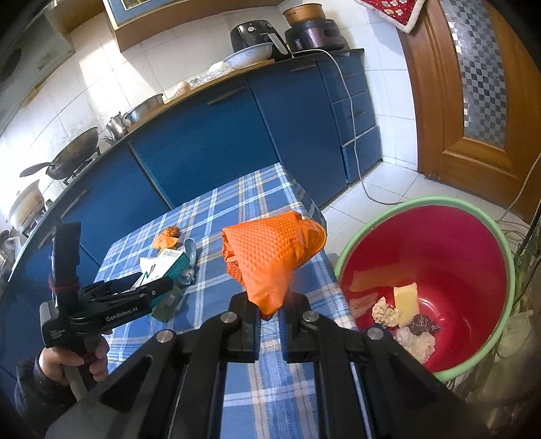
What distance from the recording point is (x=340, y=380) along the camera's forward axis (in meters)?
0.044

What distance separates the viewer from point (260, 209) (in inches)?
13.33

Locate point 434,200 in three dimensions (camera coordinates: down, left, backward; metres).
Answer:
(-0.033, -0.236, -0.224)

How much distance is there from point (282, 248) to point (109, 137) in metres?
1.182

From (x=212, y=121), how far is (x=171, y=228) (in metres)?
0.451

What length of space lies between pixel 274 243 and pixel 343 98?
108.6 cm

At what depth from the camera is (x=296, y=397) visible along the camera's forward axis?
122 millimetres

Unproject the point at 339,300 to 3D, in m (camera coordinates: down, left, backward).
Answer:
(0.072, -0.066, -0.176)

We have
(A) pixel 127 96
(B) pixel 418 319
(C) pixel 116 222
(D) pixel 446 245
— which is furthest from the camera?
(A) pixel 127 96

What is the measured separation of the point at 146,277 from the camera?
0.798 ft

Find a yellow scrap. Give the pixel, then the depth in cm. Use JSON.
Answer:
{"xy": [406, 299], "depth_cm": 34.7}

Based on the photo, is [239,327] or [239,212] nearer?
[239,327]

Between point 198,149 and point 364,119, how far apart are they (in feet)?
3.126

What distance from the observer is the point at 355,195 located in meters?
1.115

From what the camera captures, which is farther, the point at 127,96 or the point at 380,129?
the point at 380,129

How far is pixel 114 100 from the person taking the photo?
0.733 m

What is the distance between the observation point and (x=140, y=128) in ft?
1.690

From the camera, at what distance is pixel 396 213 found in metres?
0.263
